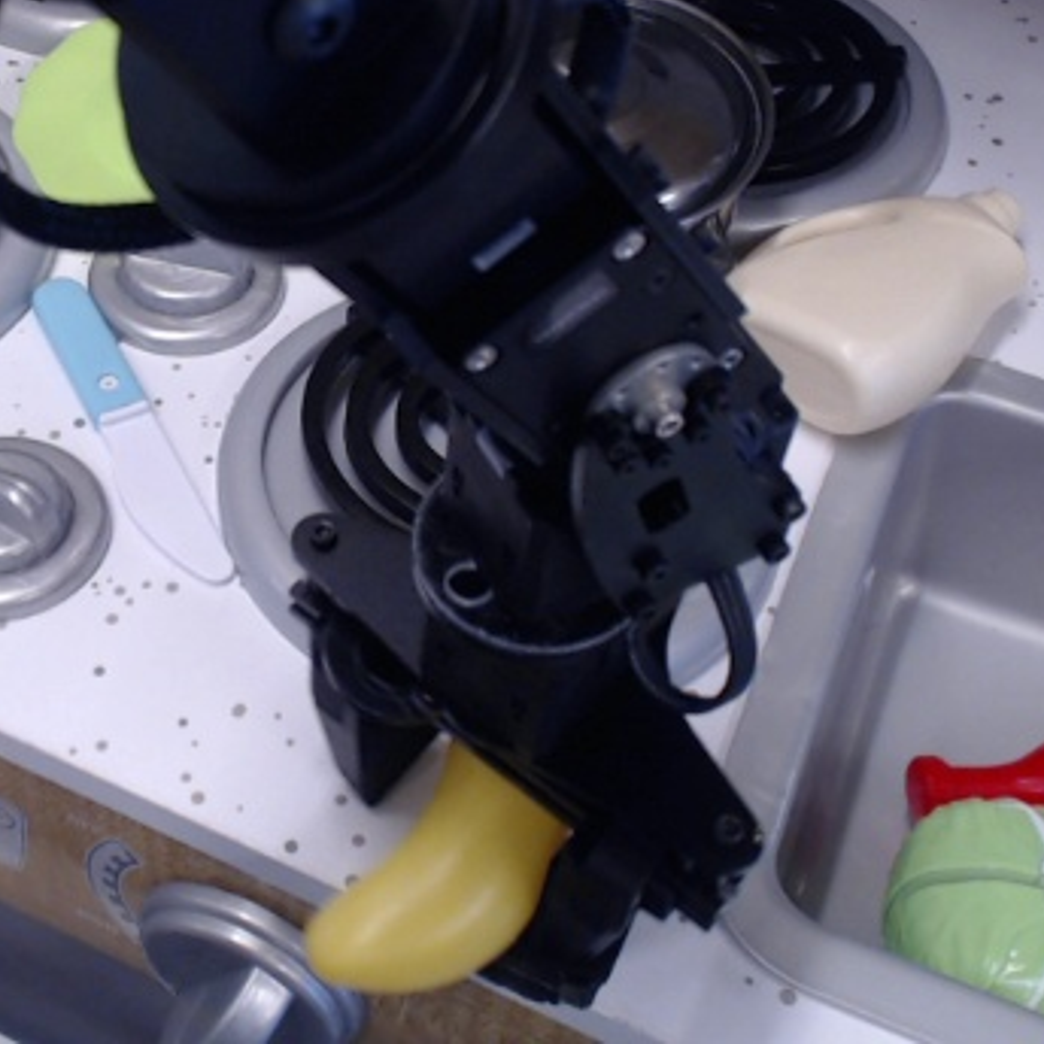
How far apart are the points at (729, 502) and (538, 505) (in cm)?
2.8
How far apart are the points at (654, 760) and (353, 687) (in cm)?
6.0
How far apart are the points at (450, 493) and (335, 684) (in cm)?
7.6
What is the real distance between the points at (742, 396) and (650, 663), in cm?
7.9
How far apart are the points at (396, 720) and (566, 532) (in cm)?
12.6
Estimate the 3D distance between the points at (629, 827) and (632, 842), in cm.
0.3
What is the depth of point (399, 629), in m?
0.342
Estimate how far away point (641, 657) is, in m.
0.337
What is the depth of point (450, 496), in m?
0.297
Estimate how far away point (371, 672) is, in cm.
35.6
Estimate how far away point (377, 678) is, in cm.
35.8
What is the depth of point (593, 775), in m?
0.323
